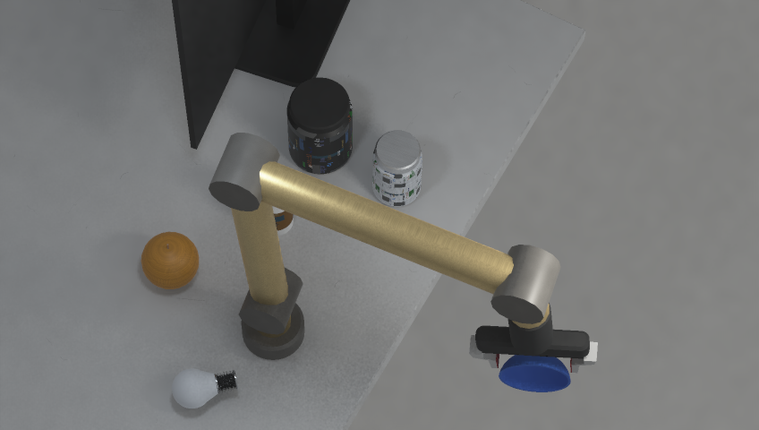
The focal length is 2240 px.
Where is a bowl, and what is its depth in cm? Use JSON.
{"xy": [534, 374], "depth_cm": 274.2}
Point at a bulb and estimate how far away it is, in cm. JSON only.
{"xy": [200, 386], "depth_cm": 279.5}
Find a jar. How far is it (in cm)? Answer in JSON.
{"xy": [396, 168], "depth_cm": 288.1}
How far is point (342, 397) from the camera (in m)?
2.841
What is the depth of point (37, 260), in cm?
292.8
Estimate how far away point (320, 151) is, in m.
2.934
